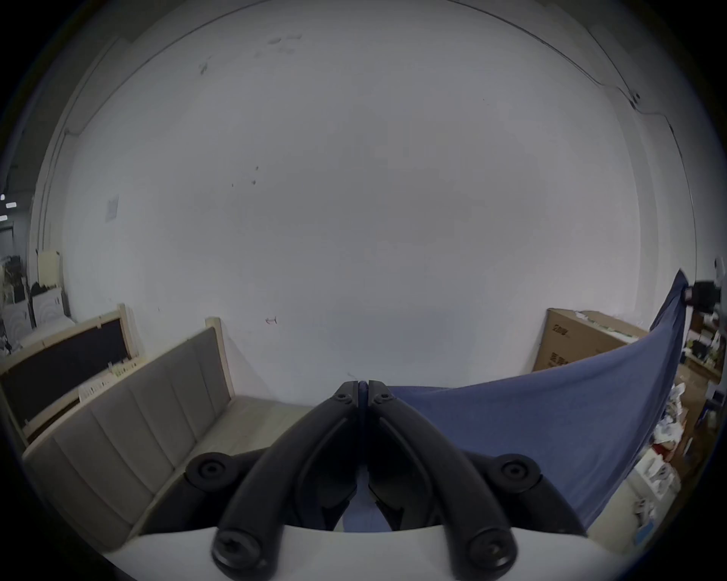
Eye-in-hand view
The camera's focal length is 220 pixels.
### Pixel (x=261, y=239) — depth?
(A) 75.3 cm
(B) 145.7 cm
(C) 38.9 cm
A

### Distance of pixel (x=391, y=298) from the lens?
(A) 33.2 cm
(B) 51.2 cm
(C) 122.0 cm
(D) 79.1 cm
D

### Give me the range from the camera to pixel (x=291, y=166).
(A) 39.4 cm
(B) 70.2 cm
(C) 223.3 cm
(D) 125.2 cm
B

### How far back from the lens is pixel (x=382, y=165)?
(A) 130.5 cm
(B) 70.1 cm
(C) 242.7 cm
B

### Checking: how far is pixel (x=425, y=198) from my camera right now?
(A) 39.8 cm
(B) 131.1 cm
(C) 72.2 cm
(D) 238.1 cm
C

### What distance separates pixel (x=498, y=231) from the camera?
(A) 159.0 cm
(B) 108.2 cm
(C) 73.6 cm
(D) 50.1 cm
C

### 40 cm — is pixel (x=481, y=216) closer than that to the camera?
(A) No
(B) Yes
A

